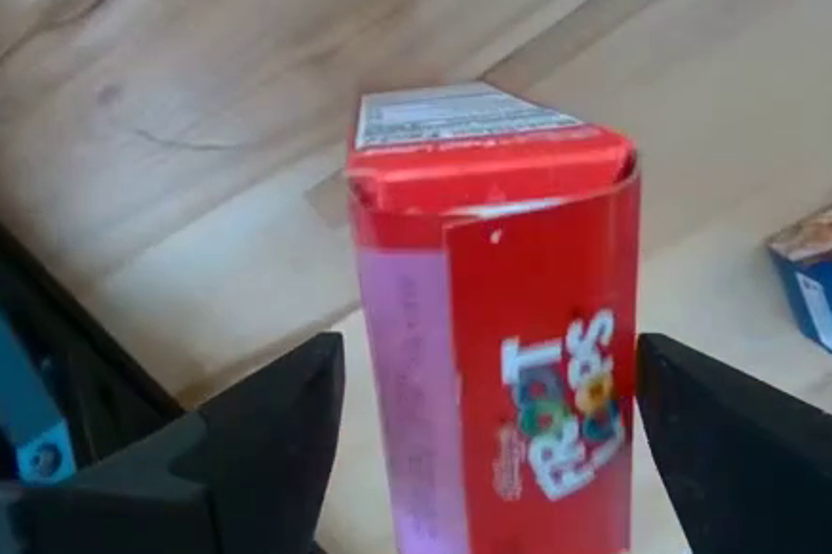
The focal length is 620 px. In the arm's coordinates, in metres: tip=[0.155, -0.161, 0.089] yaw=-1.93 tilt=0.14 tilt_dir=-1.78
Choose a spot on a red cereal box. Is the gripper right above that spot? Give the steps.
Red cereal box: pixel (495, 347)
Going straight down, the gripper lands at: (499, 364)
Gap right in the picture ~ -0.005 m
Gap up in the picture ~ 0.014 m
Picture right, in the arm's axes = (cos(yaw), sin(yaw)) = (cos(-1.93), sin(-1.93)) = (-0.352, -0.936)
Picture up, in the arm's axes = (-sin(yaw), cos(yaw)) = (0.936, -0.352)
Move = gap right * picture right + gap up * picture up = -0.005 * (-0.352, -0.936) + 0.014 * (0.936, -0.352) = (0.015, 0.000) m
New position = tip + move = (0.155, -0.161) + (0.015, 0.000) = (0.170, -0.161) m
Length of the move = sqrt(0.015**2 + 0.000**2) = 0.015 m
Lined up (within 0.02 m)? 0.015 < 0.02, so yes
